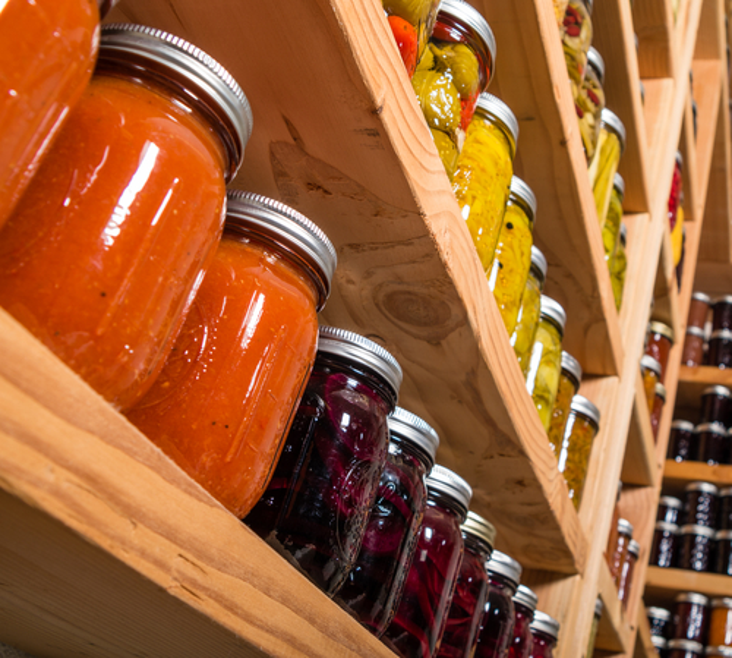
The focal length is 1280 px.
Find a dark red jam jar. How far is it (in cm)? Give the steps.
Position in the image: (333, 459)
Endpoints: (303, 570), (362, 336)
Size in the image = √((362 − 303)² + (570 − 336)²) = 241 px
Physical size ≈ 15.4 cm
Depth = focal length × physical size ÷ size in the image = 1280 × 15.4 ÷ 241 = 81.8 cm
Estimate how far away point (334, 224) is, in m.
0.883
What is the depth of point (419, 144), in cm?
81.0
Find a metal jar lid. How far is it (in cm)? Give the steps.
Position in the image: (185, 76)
Endpoints: (110, 24), (251, 132)
Size in the image = √((251 − 110)² + (132 − 24)²) = 178 px
Physical size ≈ 9.4 cm
Depth = focal length × physical size ÷ size in the image = 1280 × 9.4 ÷ 178 = 67.6 cm
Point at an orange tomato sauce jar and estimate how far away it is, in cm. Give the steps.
Position in the image: (242, 353)
Endpoints: (204, 485), (286, 207)
Size in the image = √((286 − 204)² + (485 − 207)²) = 290 px
Physical size ≈ 16.3 cm
Depth = focal length × physical size ÷ size in the image = 1280 × 16.3 ÷ 290 = 71.9 cm
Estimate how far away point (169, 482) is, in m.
0.613
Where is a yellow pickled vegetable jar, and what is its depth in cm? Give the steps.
Position in the image: (486, 173)
Endpoints: (486, 273), (492, 95)
Size in the image = √((492 − 486)² + (273 − 95)²) = 178 px
Physical size ≈ 14.0 cm
Depth = focal length × physical size ÷ size in the image = 1280 × 14.0 ÷ 178 = 100.7 cm
